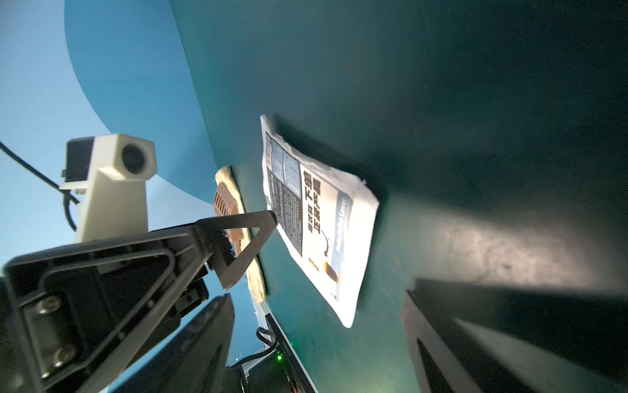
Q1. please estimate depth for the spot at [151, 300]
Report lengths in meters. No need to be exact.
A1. Close to 0.11 meters.

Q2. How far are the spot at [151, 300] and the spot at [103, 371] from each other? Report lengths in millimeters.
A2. Best guess: 29 millimeters.

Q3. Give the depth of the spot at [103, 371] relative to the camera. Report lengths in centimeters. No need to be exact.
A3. The camera is 10 centimeters from the spot at [103, 371].

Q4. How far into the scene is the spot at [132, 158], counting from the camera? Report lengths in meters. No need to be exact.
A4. It's roughly 0.16 meters from the lens.

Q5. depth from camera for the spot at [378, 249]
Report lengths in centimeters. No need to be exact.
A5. The camera is 11 centimeters from the spot at [378, 249].

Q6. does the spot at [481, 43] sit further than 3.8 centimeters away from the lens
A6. yes

